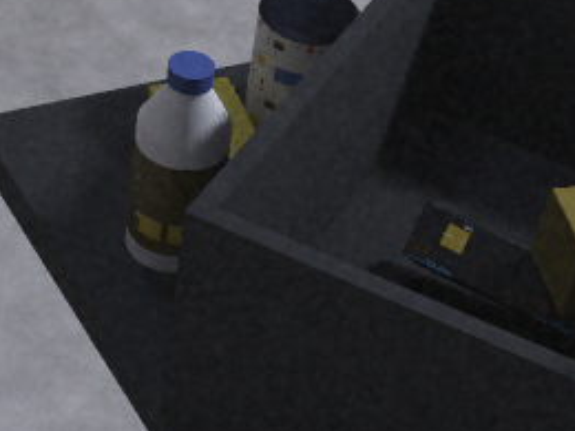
<question>What distance separates the point at (288, 80) from the point at (239, 9), in feet? Digits only.</question>
<answer>4</answer>
<question>How much distance separates the camera from the bottle located at (175, 158), in feet? Digits only.</question>
<answer>4</answer>
<question>Estimate how far from the lens the point at (392, 138) is. I need it in feet. Digits only.</question>
<answer>5</answer>
<question>Does the point at (478, 301) fall at a range of less than 1.8 ft from the camera? True or false?</question>
<answer>false</answer>
